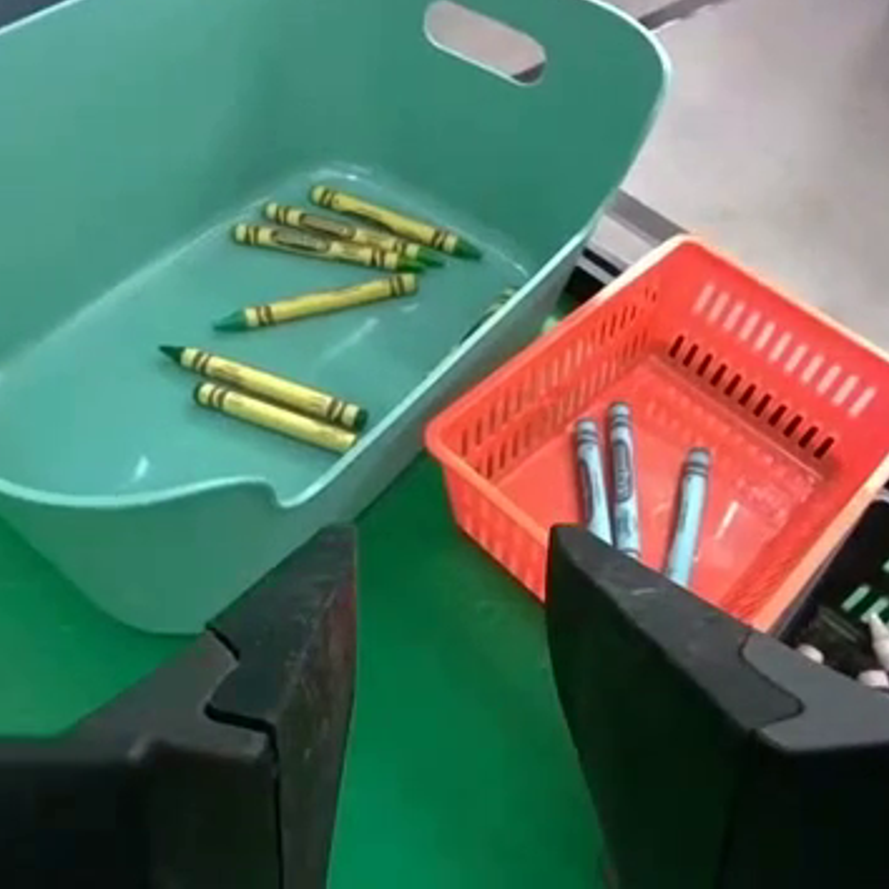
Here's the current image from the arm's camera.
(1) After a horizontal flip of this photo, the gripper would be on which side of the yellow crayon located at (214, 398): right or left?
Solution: left
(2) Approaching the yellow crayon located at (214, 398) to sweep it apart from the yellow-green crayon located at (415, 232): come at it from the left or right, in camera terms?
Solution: right
